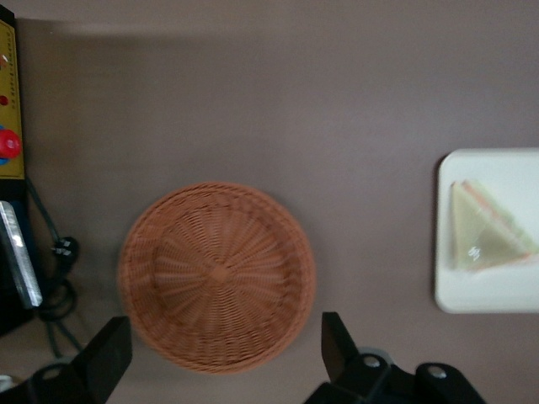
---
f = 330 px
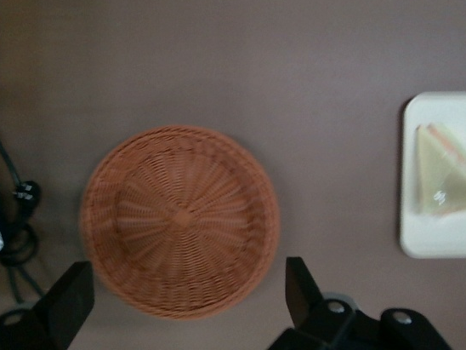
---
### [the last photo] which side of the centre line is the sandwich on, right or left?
right

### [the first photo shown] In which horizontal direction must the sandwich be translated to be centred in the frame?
left

